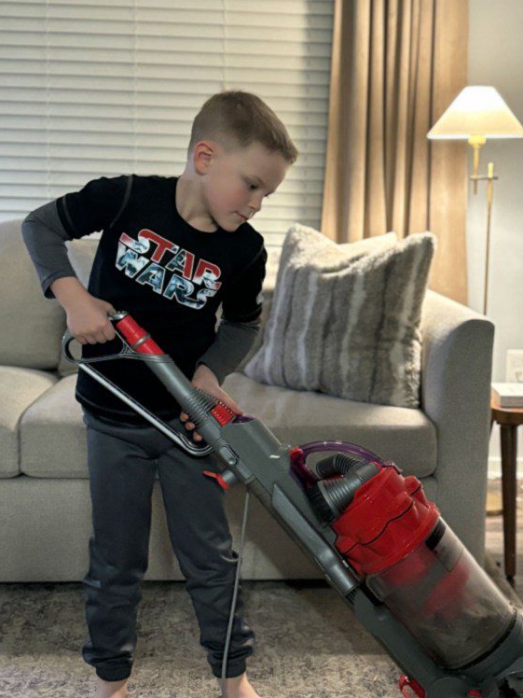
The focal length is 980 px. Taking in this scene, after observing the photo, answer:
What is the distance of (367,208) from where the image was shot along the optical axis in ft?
10.9

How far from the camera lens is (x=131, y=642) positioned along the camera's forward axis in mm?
1814

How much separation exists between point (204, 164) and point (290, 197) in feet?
6.19

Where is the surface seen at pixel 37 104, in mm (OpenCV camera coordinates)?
(-778, -848, 3432)

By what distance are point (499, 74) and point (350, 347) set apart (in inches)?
55.6

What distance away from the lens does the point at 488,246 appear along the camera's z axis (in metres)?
3.07

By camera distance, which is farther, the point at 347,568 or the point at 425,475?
the point at 425,475

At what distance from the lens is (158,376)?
1580 millimetres

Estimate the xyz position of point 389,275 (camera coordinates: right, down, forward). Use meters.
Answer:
(0.33, -0.19, 2.50)

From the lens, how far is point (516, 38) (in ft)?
11.0

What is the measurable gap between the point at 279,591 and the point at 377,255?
2.92 feet

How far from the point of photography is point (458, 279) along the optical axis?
332 cm

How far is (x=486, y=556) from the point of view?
103 inches

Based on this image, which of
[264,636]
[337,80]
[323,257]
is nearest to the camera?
[264,636]

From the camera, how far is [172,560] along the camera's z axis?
2.38 metres

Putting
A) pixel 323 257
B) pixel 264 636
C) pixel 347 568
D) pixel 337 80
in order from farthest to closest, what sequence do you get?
pixel 337 80 > pixel 323 257 > pixel 264 636 > pixel 347 568

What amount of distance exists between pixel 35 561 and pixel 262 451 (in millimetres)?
1042

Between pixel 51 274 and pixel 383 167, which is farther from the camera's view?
pixel 383 167

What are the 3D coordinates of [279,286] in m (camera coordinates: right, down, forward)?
(0.05, -0.18, 2.77)

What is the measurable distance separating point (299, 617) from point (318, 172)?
5.72 feet

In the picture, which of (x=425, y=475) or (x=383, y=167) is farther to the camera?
(x=383, y=167)

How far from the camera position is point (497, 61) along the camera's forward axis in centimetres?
337

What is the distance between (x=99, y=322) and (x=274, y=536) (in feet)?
3.28
